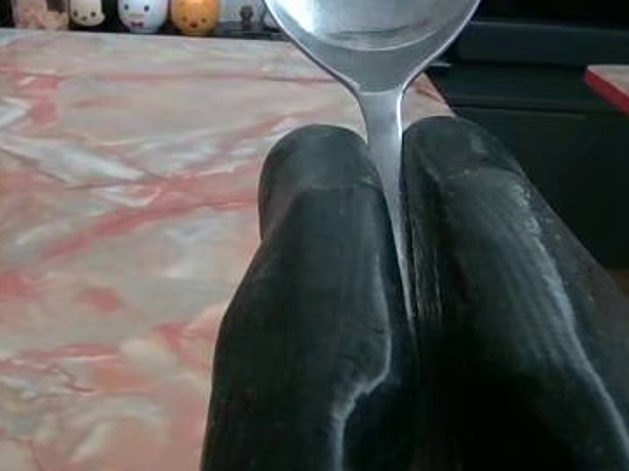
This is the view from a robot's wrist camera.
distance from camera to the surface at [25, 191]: 0.457 m
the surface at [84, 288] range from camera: 0.370 m
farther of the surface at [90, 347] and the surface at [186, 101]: the surface at [186, 101]
